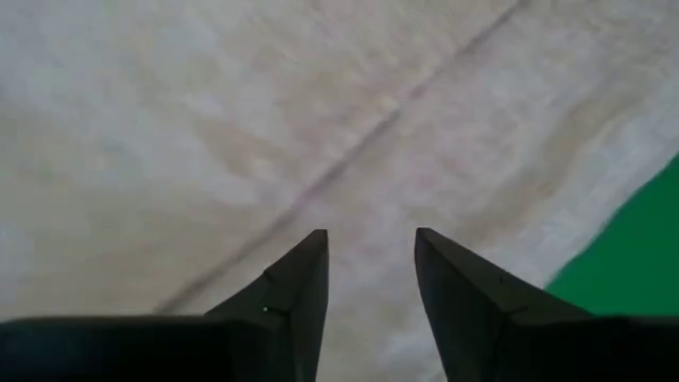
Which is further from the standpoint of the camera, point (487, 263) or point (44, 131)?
point (44, 131)

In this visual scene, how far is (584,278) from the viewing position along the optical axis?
0.471ft

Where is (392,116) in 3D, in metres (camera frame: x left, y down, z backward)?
(-0.025, -0.036, -0.165)

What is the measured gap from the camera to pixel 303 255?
0.083 m

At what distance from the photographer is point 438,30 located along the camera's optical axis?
170mm

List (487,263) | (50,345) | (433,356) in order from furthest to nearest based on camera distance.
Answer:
1. (433,356)
2. (487,263)
3. (50,345)

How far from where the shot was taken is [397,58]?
6.68 inches

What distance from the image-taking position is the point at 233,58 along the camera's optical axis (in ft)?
0.599

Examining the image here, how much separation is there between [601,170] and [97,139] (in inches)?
9.85

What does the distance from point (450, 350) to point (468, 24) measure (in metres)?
0.154

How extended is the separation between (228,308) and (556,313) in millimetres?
56

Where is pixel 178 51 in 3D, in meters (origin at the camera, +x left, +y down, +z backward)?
(0.089, -0.078, -0.188)

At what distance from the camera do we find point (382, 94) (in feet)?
0.549

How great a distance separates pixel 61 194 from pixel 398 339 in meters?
0.189

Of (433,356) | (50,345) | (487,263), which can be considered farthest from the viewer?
(433,356)

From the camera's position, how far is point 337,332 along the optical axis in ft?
0.502

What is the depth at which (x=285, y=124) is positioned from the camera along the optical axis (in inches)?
6.80

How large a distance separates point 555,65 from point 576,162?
0.048 meters

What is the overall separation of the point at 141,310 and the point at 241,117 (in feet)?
0.354

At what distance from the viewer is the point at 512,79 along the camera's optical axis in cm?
16.2

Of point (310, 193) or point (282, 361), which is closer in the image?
point (282, 361)

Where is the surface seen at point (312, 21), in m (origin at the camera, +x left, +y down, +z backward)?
(0.014, -0.089, -0.179)

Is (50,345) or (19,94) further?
(19,94)
